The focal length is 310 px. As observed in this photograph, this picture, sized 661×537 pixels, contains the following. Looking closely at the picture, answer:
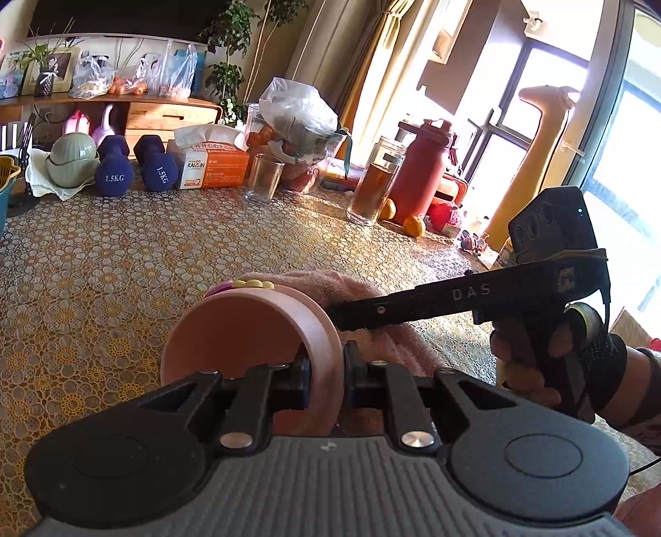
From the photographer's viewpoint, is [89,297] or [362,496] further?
[89,297]

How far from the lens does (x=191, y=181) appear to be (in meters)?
0.443

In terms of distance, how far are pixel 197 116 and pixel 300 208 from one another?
1.248 m

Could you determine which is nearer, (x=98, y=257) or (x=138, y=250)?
(x=98, y=257)

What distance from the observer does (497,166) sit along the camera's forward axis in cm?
246.1

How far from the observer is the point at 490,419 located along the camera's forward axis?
61 millimetres

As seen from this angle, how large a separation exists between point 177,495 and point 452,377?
0.078 m

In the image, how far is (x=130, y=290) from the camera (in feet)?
0.811

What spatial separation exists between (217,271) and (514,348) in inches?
11.34

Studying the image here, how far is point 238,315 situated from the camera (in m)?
0.148

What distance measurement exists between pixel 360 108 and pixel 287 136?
45.06 inches

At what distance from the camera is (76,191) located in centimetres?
31.9

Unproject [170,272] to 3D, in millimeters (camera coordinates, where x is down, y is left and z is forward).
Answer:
(-3, 161, 289)

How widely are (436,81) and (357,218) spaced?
219.3 cm

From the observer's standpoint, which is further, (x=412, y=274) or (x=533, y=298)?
(x=412, y=274)

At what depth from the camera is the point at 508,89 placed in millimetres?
2123

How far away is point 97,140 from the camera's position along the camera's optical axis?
1.091 metres

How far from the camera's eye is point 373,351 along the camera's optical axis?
0.569ft

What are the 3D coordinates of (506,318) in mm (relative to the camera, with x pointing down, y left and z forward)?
(28, -115, 174)

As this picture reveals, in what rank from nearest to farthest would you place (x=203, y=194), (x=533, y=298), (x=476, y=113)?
(x=533, y=298) → (x=203, y=194) → (x=476, y=113)

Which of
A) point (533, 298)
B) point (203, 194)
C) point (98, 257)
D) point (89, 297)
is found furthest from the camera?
point (203, 194)

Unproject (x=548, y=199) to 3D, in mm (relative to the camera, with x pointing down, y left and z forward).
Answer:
(-54, -157, 174)

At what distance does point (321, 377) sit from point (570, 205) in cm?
20.0
